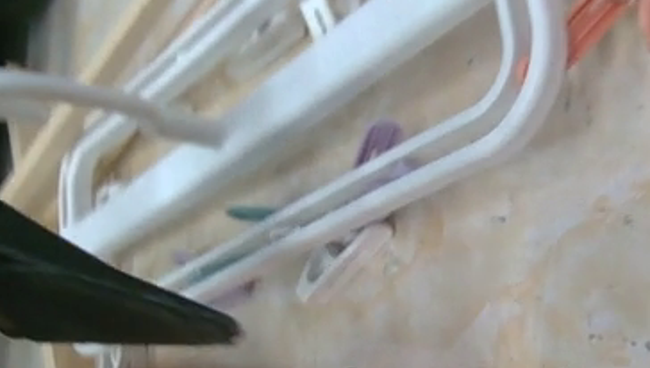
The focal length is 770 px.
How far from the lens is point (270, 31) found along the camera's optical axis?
421 mm

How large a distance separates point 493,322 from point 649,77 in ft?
0.34

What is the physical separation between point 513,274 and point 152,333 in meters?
0.12

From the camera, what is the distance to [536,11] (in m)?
0.23

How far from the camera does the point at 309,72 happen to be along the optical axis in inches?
12.67

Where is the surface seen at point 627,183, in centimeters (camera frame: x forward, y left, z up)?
(24.9, -10.2, 0.1)

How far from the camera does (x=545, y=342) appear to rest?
260 millimetres

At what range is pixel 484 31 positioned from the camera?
31.3 centimetres

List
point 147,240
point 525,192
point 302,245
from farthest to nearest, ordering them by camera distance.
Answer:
point 147,240, point 302,245, point 525,192

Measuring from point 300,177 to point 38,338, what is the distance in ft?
0.50

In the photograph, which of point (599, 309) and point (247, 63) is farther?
point (247, 63)

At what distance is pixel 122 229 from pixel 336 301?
0.15 meters

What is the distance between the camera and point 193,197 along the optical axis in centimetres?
39.9

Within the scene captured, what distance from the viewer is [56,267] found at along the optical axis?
233mm

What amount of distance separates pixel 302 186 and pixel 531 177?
0.434ft

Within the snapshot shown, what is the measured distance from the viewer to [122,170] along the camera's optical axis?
1.700ft

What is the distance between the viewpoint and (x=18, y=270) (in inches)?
9.08

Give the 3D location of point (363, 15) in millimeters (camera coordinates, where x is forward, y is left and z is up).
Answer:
(300, -16, 62)

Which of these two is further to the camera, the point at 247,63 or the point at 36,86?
the point at 247,63

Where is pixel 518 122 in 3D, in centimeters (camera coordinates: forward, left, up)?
(23.0, -5.8, 1.9)

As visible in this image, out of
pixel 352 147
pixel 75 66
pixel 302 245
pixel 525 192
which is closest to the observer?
pixel 525 192

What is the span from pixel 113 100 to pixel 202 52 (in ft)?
0.32

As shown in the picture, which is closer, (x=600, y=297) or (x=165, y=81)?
(x=600, y=297)
